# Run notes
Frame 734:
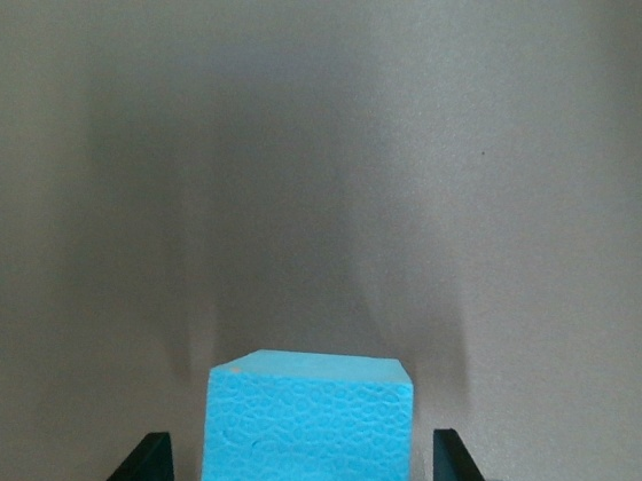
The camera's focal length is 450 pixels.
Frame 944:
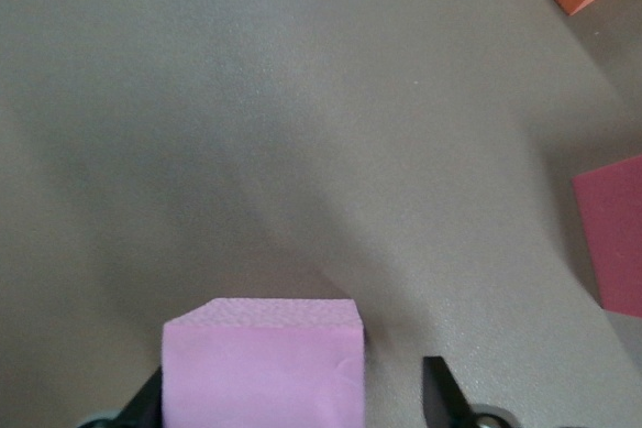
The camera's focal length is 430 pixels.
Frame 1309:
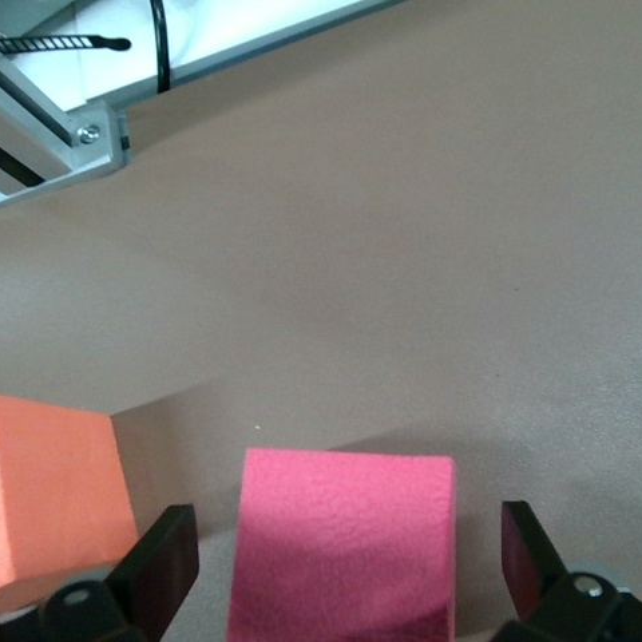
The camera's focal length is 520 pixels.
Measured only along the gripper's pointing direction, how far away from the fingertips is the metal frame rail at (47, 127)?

10.6 cm

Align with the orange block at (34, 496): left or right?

Left

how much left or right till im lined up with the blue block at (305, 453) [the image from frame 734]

Right: 0.3 cm

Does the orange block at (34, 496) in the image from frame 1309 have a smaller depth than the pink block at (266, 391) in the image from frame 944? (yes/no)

No

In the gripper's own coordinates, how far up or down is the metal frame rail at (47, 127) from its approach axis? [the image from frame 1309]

Up: 14.4 cm

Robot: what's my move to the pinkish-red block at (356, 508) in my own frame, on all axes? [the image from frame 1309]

Right: 0.3 cm / up: 1.1 cm / back: 2.1 cm

